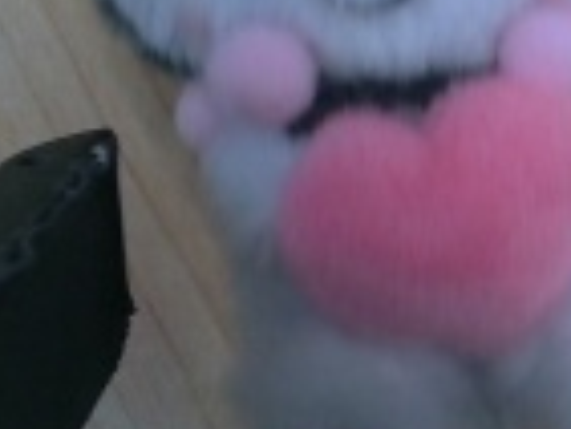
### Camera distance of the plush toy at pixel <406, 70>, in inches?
2.7

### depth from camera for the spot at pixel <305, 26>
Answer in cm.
7.0

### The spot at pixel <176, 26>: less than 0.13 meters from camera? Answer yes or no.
Yes.

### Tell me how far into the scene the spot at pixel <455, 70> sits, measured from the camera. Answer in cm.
6.8

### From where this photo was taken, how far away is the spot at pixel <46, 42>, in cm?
13.0

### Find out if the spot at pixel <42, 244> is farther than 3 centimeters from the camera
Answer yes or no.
Yes.

